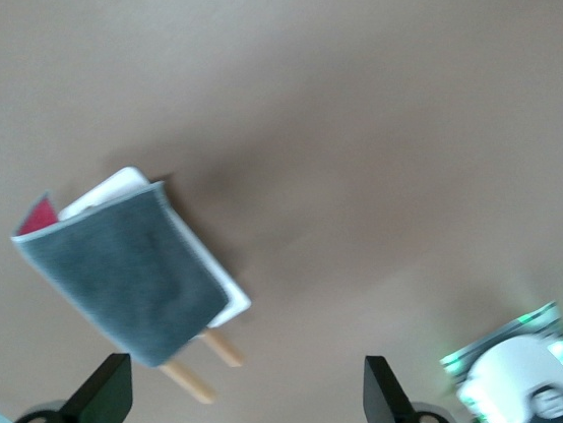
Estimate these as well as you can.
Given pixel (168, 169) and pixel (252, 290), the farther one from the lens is pixel (252, 290).
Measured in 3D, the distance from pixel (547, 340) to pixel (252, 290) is 49.7 cm.
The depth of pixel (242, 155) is 45.3 cm.
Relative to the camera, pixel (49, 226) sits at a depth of 32.7 cm.
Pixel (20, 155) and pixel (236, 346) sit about 36.5 cm from each other.
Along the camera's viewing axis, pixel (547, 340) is 64.3 cm out.
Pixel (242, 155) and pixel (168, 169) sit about 8.6 cm from each other.
